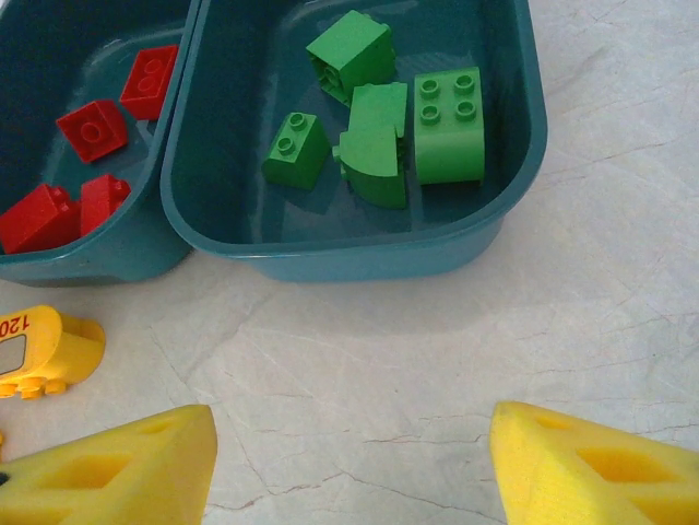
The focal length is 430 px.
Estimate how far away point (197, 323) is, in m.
0.237
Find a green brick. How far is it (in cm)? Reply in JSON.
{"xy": [450, 139], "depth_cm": 19.5}
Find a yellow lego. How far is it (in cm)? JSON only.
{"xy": [51, 350], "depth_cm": 21.6}
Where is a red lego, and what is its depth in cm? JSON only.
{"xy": [142, 98], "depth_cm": 28.4}
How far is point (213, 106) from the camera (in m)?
0.232
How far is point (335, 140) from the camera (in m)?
0.260
